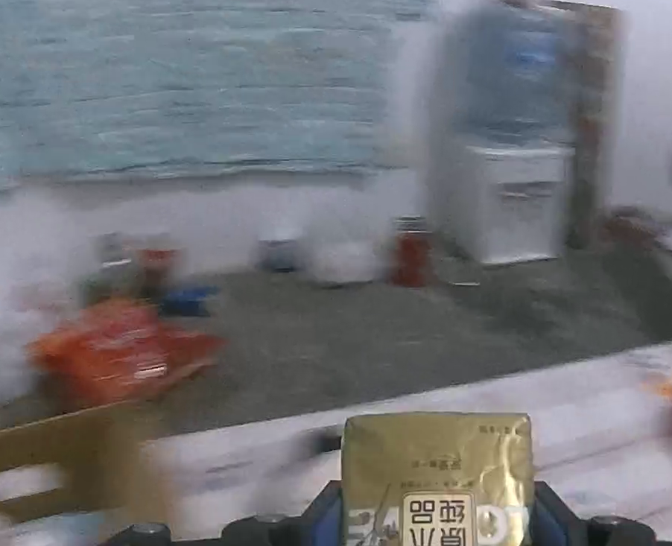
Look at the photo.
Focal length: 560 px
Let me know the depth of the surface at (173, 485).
0.43 meters from the camera.
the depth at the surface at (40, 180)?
Maybe 1.51 meters.
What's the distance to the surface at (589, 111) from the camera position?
Roughly 1.52 meters from the viewpoint.
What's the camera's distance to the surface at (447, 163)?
It's about 1.70 meters away.
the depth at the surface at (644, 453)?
Close to 0.40 meters.
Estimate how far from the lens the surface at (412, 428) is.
About 0.13 meters.
